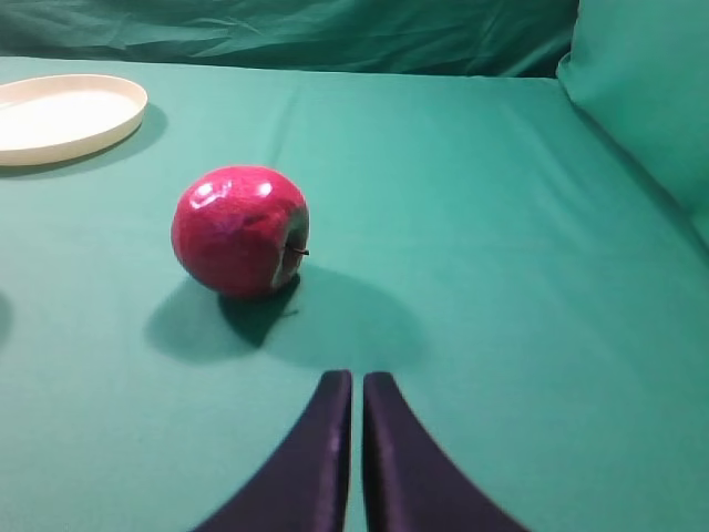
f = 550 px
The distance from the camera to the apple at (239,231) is 297 mm.
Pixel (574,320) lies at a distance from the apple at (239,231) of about 206 mm.
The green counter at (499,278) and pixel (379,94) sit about 328 mm from each other.
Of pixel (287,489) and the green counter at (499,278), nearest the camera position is pixel (287,489).
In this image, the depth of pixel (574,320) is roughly 333 mm.
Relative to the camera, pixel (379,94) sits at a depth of 616 mm.
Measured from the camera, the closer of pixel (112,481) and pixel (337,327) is pixel (112,481).
